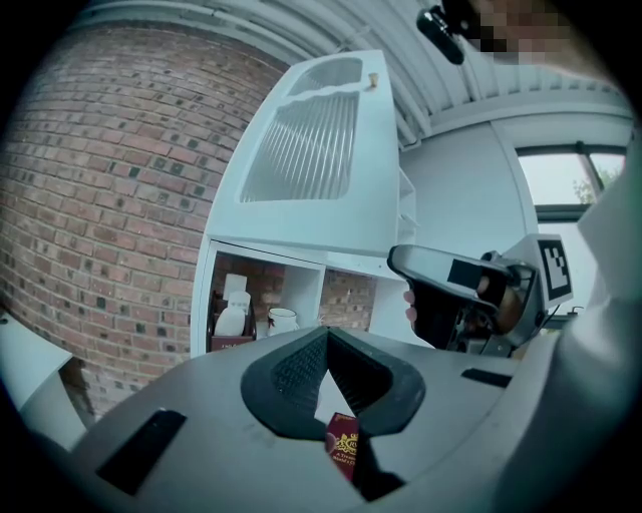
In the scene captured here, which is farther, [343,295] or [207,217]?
[343,295]

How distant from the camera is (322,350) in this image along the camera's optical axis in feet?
0.31

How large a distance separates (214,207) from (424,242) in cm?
129.4

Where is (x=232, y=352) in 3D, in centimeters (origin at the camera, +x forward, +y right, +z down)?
(6.6, -4.9, 5.3)

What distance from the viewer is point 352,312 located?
93.6 centimetres

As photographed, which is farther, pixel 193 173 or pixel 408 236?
pixel 408 236

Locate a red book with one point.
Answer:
(343,445)

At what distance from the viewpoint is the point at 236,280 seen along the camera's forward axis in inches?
14.71

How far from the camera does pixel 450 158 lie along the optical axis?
953 millimetres

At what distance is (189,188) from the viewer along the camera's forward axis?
408mm

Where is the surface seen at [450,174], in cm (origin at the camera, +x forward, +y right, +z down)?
(95.2, 105.6, -66.0)

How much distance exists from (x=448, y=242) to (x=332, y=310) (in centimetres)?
95.7

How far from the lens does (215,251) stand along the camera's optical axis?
0.25 meters

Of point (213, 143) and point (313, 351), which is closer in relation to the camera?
point (313, 351)

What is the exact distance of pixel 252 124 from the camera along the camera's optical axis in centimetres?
26.5

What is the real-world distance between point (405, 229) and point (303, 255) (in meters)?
0.76

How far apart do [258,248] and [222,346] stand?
215mm

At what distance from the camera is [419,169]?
117.4 centimetres
